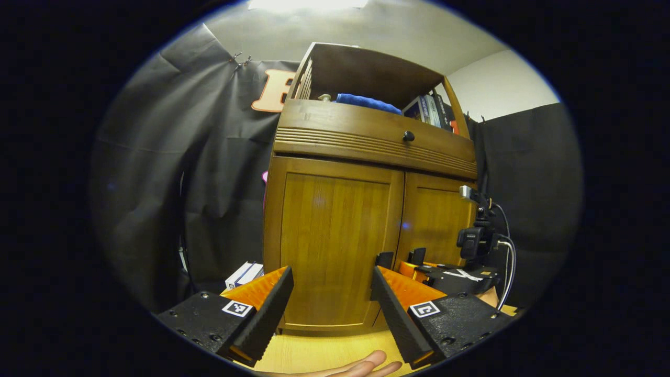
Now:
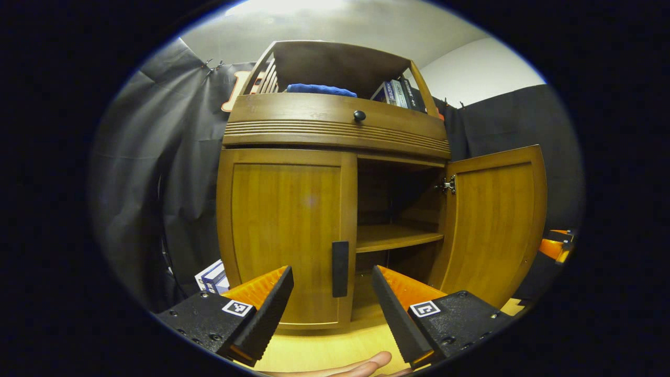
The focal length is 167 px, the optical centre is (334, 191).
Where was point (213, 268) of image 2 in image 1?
[245, 272]
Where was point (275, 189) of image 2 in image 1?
[329, 201]
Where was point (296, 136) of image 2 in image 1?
[351, 151]
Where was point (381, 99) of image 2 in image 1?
[415, 113]
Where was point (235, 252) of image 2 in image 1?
[280, 259]
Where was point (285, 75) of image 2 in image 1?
[320, 79]
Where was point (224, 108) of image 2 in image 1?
[255, 106]
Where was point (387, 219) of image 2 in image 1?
hidden
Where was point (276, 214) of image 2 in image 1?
[327, 226]
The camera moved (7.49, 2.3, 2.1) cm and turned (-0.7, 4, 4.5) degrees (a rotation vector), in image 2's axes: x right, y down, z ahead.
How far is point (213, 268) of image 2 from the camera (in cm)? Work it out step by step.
Same point in image 1: (245, 272)
Lens distortion: too large to triangulate
Estimated depth ≈ 30.8 cm
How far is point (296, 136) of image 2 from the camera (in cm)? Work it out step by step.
Same point in image 1: (351, 151)
Lens distortion: too large to triangulate
Estimated depth ≈ 28.9 cm
